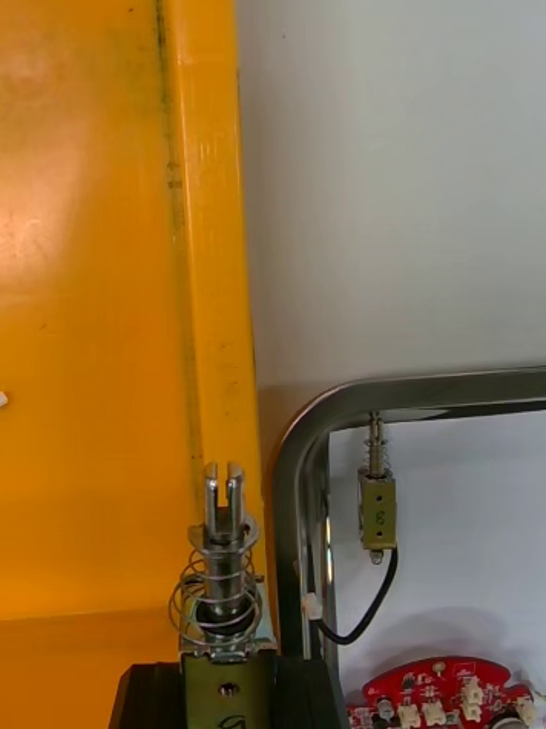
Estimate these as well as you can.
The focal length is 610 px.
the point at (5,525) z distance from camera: 0.237 meters.
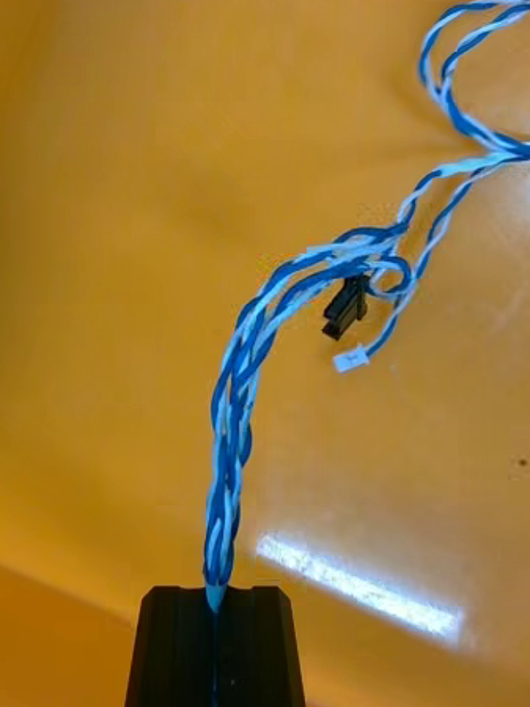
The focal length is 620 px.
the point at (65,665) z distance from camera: 0.190 meters.
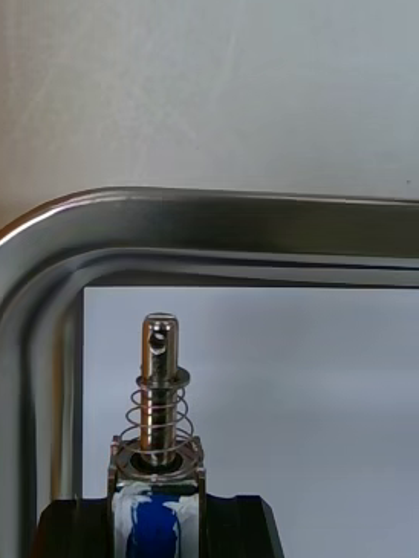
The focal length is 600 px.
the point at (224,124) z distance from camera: 0.143 meters.
